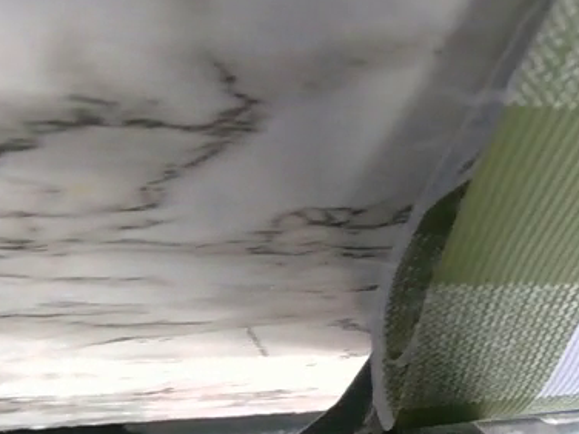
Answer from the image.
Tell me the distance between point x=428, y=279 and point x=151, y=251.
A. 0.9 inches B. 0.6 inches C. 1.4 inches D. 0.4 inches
C.

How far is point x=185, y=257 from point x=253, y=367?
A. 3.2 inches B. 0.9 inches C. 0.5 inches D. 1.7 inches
A.

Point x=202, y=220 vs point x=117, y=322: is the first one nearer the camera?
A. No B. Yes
B.

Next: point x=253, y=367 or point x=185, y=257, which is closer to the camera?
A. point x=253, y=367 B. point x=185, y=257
B.

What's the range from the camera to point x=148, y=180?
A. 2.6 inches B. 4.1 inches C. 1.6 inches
A.

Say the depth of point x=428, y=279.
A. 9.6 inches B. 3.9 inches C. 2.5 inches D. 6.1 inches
C.

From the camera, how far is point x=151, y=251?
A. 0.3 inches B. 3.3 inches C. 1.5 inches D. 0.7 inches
B.

